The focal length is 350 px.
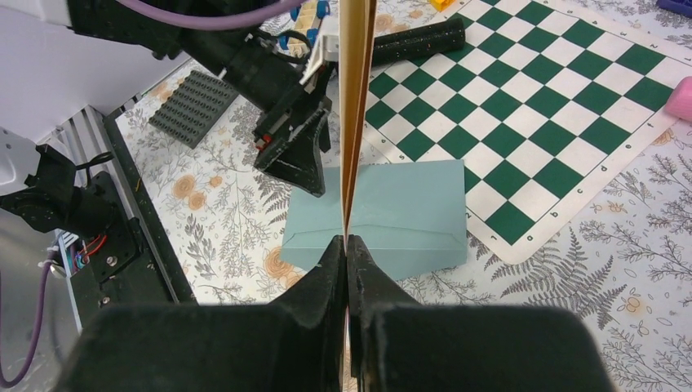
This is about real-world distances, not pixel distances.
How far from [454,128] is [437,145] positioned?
1.26 inches

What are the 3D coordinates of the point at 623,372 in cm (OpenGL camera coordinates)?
(23.3, -14.7, -29.7)

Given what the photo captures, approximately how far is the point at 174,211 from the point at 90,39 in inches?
15.50

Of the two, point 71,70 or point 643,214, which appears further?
point 71,70

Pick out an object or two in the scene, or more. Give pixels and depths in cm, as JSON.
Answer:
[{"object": "envelope", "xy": [408, 212], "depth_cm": 41.4}, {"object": "letter", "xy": [357, 107], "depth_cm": 9.5}]

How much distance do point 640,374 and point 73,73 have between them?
36.52 inches

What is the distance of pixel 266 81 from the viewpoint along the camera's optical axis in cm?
33.9

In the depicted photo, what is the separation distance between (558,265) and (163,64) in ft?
2.610

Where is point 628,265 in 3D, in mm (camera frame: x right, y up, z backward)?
(264, -61, -329)

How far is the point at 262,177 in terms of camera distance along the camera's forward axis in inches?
19.63

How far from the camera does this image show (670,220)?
13.21 inches

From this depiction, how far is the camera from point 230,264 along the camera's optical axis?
451 millimetres

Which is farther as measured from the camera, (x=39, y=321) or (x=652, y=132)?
(x=39, y=321)

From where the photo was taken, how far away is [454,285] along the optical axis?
0.365 meters

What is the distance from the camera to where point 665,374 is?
28.9cm

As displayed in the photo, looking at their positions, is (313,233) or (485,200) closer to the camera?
(485,200)

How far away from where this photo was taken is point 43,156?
43.2 centimetres

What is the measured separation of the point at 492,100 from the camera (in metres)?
0.447
